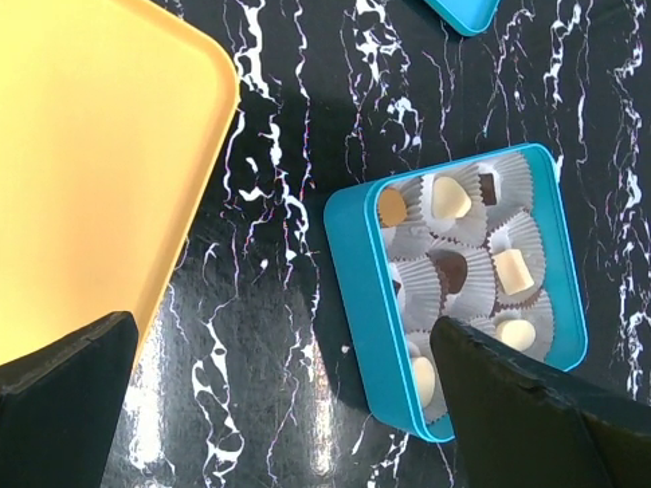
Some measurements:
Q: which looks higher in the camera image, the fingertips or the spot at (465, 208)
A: In the camera image, the spot at (465, 208) appears higher than the fingertips.
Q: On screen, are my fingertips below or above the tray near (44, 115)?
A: The fingertips appear below the tray near (44, 115) in the photo.
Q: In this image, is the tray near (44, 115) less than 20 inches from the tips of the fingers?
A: Yes.
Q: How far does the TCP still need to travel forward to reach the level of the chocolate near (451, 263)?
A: 176 millimetres.
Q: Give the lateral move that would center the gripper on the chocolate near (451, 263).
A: 123 millimetres right, roughly.
